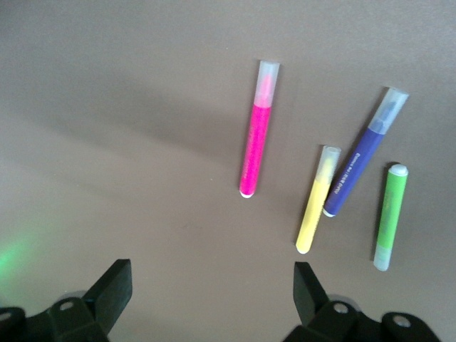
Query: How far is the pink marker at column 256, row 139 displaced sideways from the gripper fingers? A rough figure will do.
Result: 3 cm right
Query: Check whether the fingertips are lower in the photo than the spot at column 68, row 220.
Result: yes
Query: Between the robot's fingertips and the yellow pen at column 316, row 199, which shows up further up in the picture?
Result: the yellow pen at column 316, row 199
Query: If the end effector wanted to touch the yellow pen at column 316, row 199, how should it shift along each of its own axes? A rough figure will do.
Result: 10 cm right, 3 cm up, 11 cm forward
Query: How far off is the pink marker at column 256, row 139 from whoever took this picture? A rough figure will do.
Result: ~25 cm
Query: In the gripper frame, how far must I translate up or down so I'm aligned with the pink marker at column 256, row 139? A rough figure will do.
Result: 9 cm up
